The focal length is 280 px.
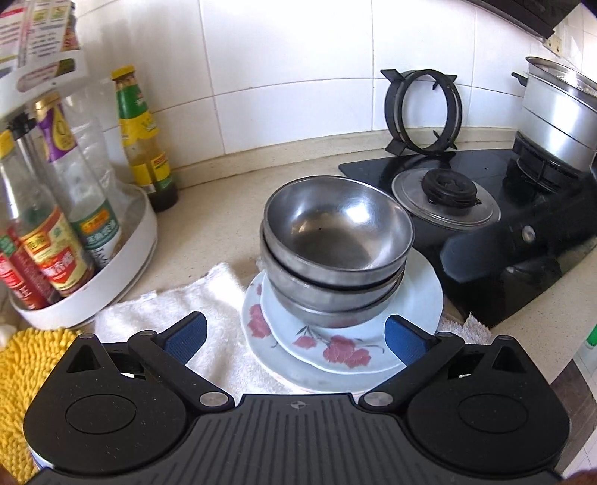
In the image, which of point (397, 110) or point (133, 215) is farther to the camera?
point (397, 110)

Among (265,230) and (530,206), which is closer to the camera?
(265,230)

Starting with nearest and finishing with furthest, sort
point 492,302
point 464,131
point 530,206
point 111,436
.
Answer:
point 111,436 → point 492,302 → point 530,206 → point 464,131

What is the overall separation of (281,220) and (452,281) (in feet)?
0.72

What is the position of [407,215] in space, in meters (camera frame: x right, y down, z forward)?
(0.084, -0.027, 0.198)

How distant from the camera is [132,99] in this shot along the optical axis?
32.1 centimetres

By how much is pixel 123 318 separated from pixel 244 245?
0.18m

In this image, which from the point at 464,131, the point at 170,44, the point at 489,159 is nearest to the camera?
the point at 170,44

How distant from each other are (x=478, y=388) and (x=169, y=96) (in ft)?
1.75

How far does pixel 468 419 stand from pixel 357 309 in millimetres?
139

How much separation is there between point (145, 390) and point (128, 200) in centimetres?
40.5

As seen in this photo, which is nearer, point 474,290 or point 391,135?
point 474,290

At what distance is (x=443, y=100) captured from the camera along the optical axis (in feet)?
1.74

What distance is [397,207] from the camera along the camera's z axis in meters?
0.21

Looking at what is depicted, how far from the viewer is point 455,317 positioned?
25.6 cm

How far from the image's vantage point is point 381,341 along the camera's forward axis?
0.21 m

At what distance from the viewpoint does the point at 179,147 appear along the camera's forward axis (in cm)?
46.5

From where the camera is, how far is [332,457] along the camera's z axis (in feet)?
0.14

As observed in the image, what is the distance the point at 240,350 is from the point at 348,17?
0.57 metres

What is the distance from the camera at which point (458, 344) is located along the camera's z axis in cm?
8.4

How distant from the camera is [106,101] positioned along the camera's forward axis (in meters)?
0.35

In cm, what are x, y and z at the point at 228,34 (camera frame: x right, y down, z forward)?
(-11.6, -36.7, 35.5)

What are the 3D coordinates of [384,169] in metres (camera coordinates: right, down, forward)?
(0.166, -0.154, 0.492)
